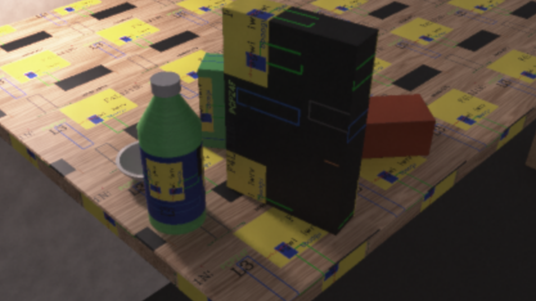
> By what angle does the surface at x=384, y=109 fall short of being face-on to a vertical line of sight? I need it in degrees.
0 degrees
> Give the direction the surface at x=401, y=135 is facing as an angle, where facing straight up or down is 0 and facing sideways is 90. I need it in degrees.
90 degrees
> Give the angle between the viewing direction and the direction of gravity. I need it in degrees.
55 degrees
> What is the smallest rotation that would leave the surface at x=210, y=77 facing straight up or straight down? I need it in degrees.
89 degrees
